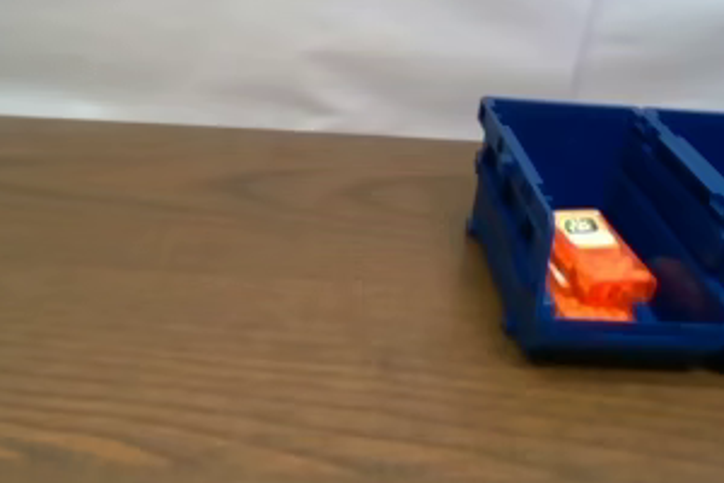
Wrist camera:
Depth estimate for the blue tray, please. Tell me briefly.
Around 39.6 cm.
how far is it the blue tray near (524, 233) to the orange candy near (599, 271)
Tell me briefly.
Somewhere around 4.0 cm.
Planning a pinch grasp on the orange candy: how wide is it? Tell me briefly.
Looks like 4.6 cm.
From the camera, how far is the orange candy? Tell me briefly.
It's 38.5 cm away.
